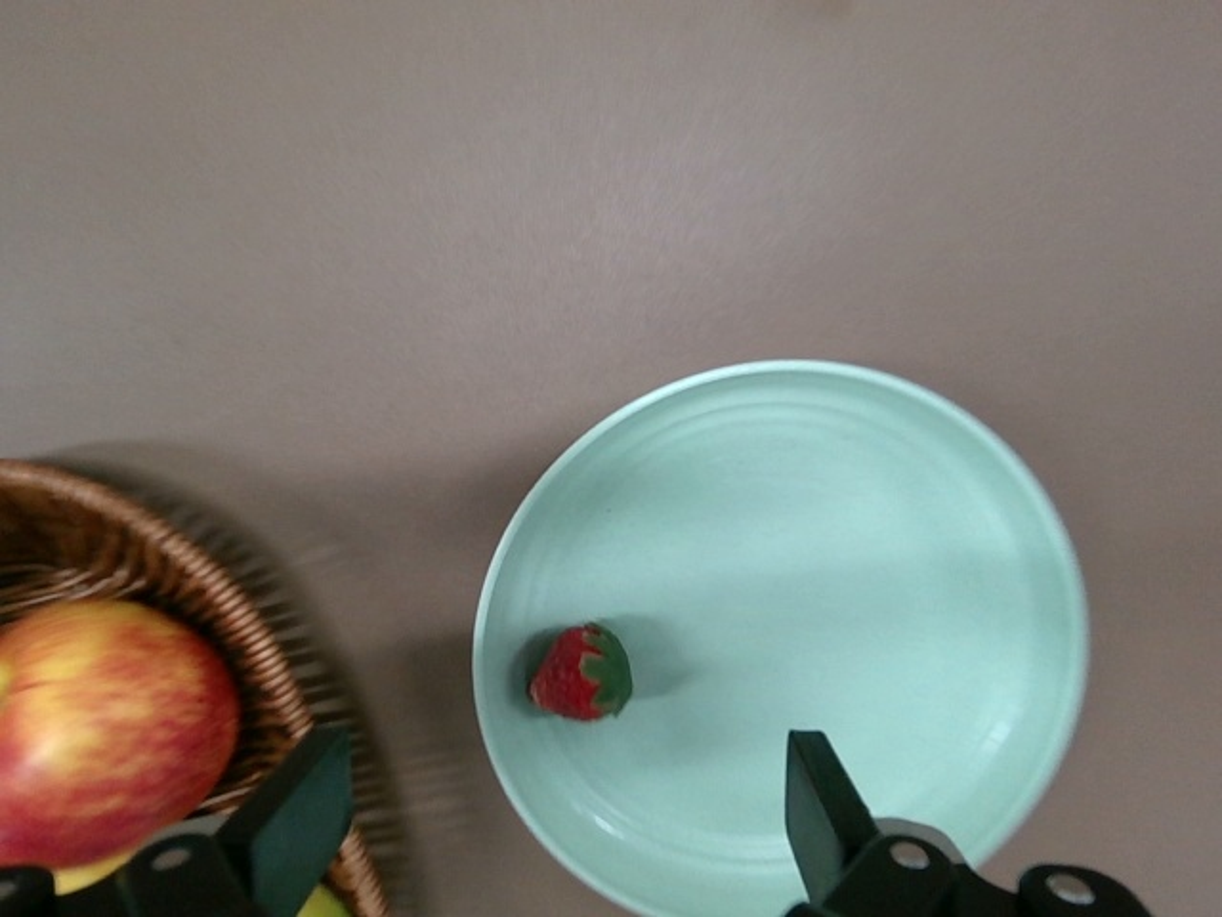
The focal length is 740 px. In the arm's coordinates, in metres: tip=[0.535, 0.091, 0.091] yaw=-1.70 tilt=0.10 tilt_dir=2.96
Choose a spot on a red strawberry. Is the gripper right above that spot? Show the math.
Red strawberry: at (583, 679)
Spot straight below the gripper: (588, 598)
Offset right in the image ≈ -0.001 m
Offset up in the image ≈ -0.016 m
Image right, in the arm's axes = (cos(yaw), sin(yaw)) = (cos(-1.70), sin(-1.70)) = (-0.129, -0.992)
Image up, in the arm's axes = (-sin(yaw), cos(yaw)) = (0.992, -0.129)
Move = offset right · image right + offset up · image up = -0.001 · (-0.129, -0.992) + (-0.016) · (0.992, -0.129) = (-0.016, 0.003) m
Goal = tip + move = (0.535, 0.091) + (-0.016, 0.003) = (0.519, 0.094) m
Distance to move = √((-0.016)² + 0.003²) = 0.016 m
Lined up (within 0.02 m)? 0.016 < 0.02, so yes
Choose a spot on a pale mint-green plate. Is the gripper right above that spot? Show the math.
Pale mint-green plate: at (812, 549)
Spot straight below the gripper: (588, 598)
Offset right in the image ≈ 0.078 m
Offset up in the image ≈ 0.016 m
Image right, in the arm's axes = (cos(yaw), sin(yaw)) = (cos(-1.70), sin(-1.70)) = (-0.129, -0.992)
Image up, in the arm's axes = (-sin(yaw), cos(yaw)) = (0.992, -0.129)
Move = offset right · image right + offset up · image up = 0.078 · (-0.129, -0.992) + 0.016 · (0.992, -0.129) = (0.006, -0.079) m
Goal = tip + move = (0.535, 0.091) + (0.006, -0.079) = (0.541, 0.012) m
Distance to move = √(0.006² + (-0.079)²) = 0.079 m
Lined up (within 0.02 m)? 0.079 ≥ 0.02, so no
